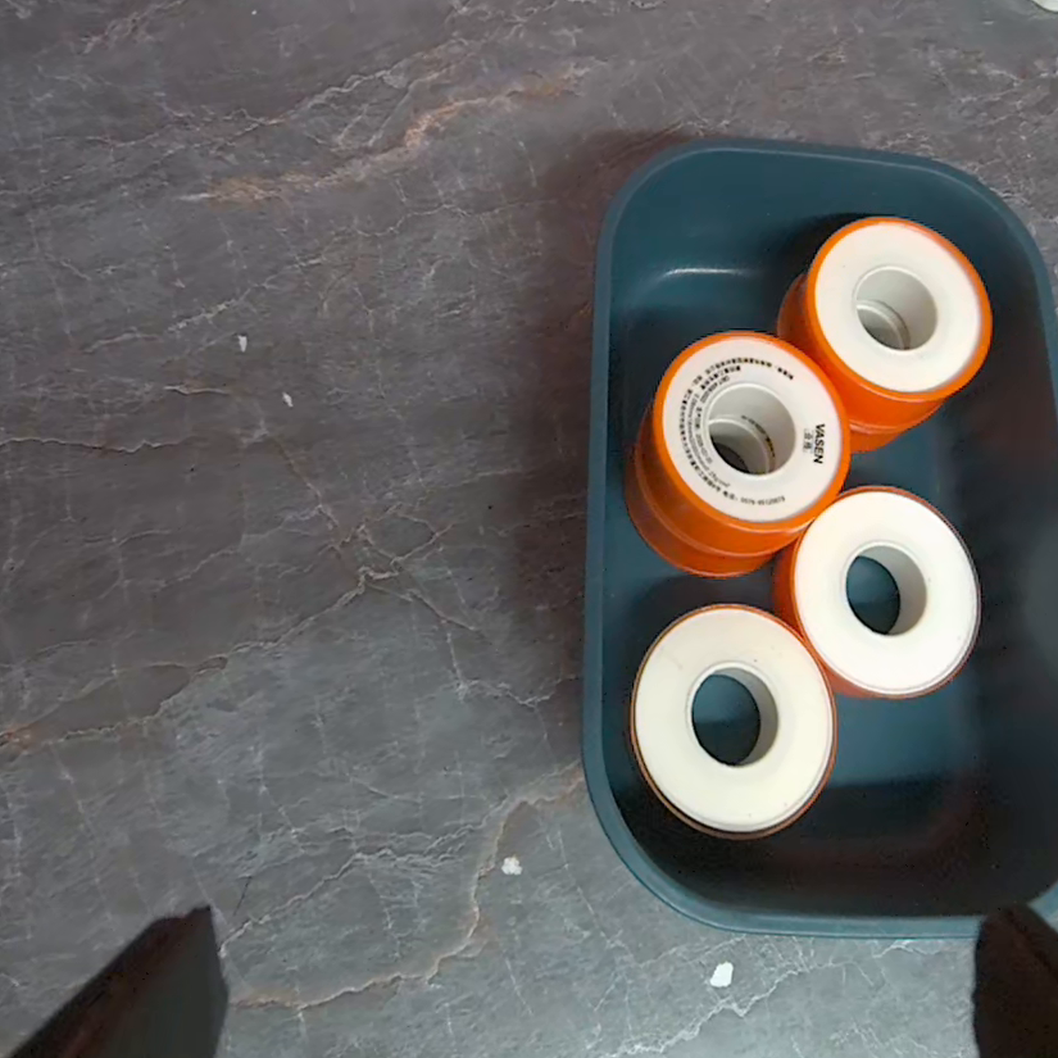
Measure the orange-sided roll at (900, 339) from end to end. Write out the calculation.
True span ≈ 7.0 cm
Edges: (834, 235), (941, 404)
Span in pixels = √((941 − 834)² + (404 − 235)²) = 200 px
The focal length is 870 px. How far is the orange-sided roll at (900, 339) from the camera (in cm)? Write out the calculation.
Distance = focal length × true span / span in pixels = 870 × 7.0 / 200 = 30.4 cm
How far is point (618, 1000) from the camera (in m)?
0.291
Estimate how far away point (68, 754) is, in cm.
29.4
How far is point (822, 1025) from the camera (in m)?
0.295
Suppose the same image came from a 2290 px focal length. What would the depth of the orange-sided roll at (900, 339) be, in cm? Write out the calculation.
Distance = focal length × true span / span in pixels = 2290 × 7.0 / 200 = 80.2 cm
